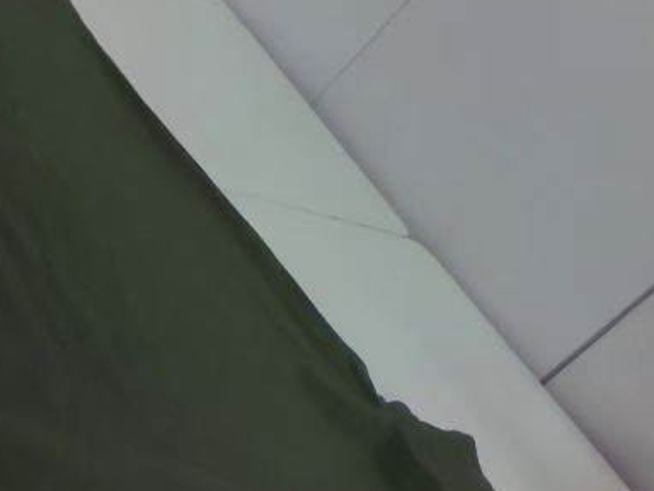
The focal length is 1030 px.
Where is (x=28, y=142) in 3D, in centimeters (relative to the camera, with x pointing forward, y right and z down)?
(57.3, -16.8, -5.8)

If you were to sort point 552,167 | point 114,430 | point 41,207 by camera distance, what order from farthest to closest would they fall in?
point 552,167, point 41,207, point 114,430

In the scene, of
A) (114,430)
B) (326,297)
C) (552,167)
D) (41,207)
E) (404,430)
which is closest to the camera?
(114,430)

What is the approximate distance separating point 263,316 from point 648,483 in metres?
0.488

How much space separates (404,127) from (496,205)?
135mm

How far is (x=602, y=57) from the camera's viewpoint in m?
1.025

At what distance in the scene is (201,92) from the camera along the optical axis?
34.95 inches

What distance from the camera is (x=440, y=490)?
23.89 inches

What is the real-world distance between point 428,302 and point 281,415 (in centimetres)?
38.4

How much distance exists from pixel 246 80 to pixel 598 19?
34.7 cm

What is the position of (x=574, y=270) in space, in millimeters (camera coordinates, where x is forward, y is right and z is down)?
(1015, 233, 23)

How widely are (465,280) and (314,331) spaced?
421 mm

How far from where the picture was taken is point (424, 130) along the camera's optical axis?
1.104 m

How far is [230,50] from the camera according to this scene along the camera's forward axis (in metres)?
1.080

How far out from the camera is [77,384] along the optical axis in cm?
44.2

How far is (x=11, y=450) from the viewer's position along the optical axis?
15.00 inches

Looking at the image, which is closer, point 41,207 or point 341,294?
point 41,207

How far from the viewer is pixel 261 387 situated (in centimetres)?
56.6

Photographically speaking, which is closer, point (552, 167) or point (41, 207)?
point (41, 207)

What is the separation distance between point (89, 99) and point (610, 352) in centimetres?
55.5

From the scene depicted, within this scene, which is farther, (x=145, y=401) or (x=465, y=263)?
(x=465, y=263)

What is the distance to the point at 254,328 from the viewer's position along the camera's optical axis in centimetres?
61.3

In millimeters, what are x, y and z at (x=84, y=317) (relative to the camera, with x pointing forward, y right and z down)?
(485, -115, 35)
